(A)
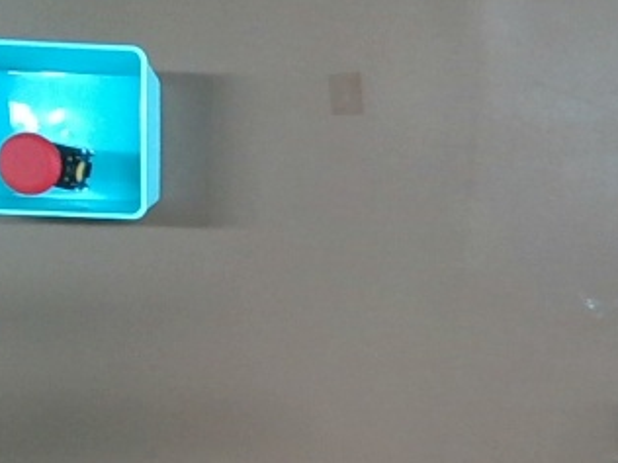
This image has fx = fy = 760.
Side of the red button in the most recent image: left.
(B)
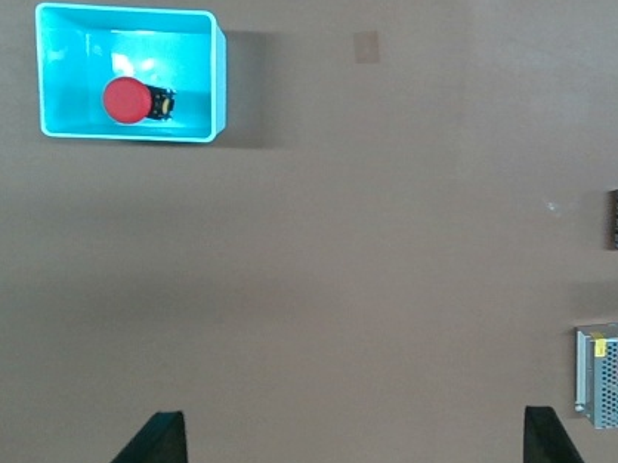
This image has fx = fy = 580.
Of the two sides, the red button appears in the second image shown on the left.
